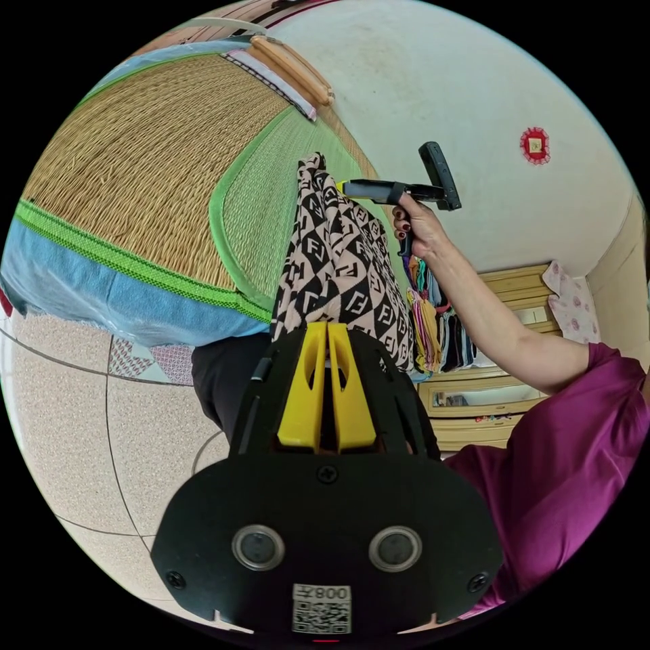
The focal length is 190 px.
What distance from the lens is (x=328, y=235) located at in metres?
0.279

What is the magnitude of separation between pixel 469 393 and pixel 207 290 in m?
2.616

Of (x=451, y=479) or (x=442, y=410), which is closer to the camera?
(x=451, y=479)

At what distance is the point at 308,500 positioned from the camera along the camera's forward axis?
41mm

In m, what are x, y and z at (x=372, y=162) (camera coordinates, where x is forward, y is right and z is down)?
(0.941, 0.296, -1.113)

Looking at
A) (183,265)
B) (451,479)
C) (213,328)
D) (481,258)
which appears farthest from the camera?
(481,258)

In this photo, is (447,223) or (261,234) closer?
(261,234)

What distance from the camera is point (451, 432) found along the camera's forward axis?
1.844 meters

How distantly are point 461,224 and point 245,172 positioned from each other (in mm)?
1861

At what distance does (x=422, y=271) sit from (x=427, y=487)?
1.449 meters

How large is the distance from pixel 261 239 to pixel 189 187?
11.8 cm

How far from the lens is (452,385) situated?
1.989 metres

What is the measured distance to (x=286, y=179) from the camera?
0.292 meters

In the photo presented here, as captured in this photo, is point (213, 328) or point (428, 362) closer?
point (213, 328)

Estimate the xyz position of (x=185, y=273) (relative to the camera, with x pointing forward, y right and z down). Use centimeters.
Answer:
(14.8, -13.7, -5.6)

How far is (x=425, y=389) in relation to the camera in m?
2.194

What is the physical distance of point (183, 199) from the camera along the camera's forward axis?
0.461 ft

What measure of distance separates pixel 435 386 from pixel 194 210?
8.577ft

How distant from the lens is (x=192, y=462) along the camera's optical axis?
58.1 cm

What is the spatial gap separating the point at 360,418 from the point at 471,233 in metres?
2.115

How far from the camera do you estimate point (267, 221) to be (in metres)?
0.242

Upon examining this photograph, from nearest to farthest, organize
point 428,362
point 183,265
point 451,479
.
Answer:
1. point 451,479
2. point 183,265
3. point 428,362

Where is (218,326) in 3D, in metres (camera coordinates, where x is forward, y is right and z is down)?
(0.205, -0.130, -0.006)
